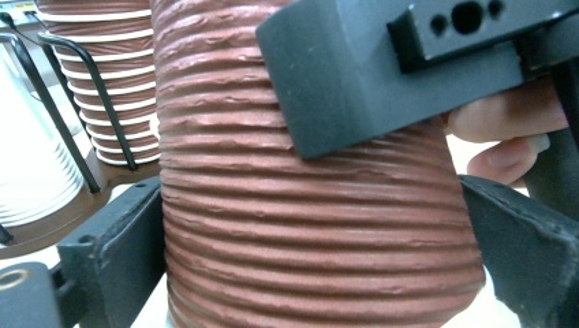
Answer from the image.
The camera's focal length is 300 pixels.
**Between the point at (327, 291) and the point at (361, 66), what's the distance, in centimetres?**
about 4.5 centimeters

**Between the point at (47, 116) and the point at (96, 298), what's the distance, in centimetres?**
about 23.4 centimeters

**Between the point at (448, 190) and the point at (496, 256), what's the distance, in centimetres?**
about 2.5 centimeters

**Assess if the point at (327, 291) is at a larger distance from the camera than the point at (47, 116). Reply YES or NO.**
NO

